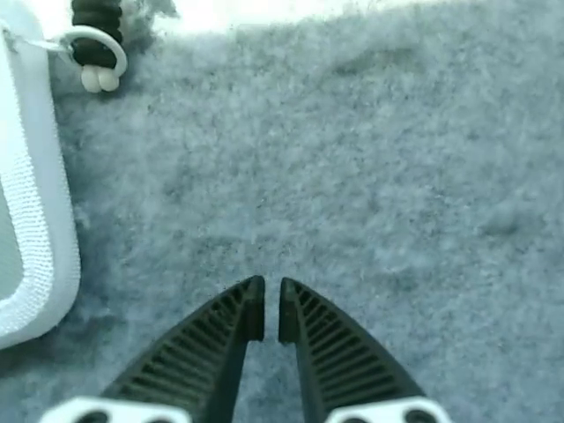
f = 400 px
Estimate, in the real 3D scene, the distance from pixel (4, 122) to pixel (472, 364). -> 17.1 cm.
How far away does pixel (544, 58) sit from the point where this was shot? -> 14.9 cm.
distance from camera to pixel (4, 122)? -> 12.6 cm.
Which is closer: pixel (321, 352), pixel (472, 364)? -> Pixel (321, 352).
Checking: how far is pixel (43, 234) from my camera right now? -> 12.3 cm.
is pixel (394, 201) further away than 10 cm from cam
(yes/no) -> Yes.
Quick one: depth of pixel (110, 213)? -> 14.7 cm.
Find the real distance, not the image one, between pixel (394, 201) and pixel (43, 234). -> 11.6 cm.
